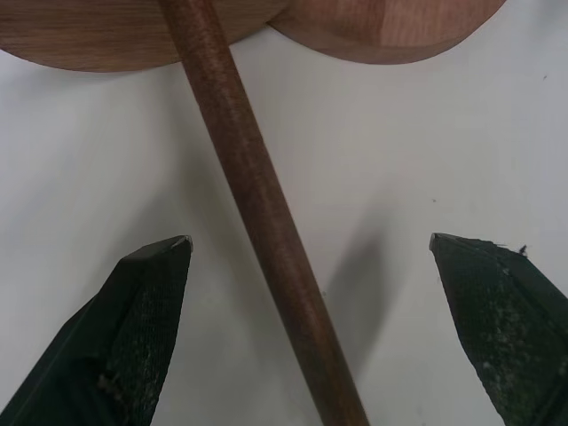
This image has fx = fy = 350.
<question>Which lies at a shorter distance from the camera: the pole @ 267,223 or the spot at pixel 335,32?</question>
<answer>the pole @ 267,223</answer>
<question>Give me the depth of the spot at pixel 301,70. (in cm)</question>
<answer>14.2 cm</answer>
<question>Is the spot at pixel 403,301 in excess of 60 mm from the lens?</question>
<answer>yes</answer>
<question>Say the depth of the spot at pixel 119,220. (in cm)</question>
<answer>12.2 cm</answer>
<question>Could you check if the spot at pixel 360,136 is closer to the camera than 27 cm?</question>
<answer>yes</answer>
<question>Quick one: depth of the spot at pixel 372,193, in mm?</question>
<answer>139 mm</answer>
